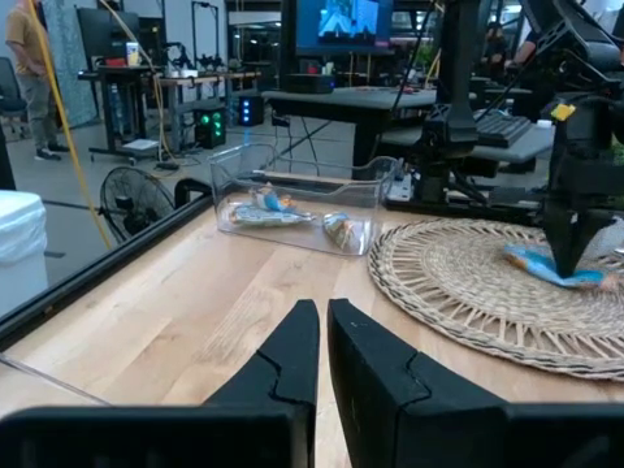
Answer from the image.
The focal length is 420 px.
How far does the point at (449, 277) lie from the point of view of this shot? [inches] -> Approx. 20.7 in.
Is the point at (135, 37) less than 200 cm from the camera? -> No.
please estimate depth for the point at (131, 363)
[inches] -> Approx. 13.7 in.
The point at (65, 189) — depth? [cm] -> Approx. 336.9 cm.
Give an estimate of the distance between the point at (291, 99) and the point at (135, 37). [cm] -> Approx. 349.1 cm.
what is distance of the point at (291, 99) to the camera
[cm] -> Approx. 126.8 cm.
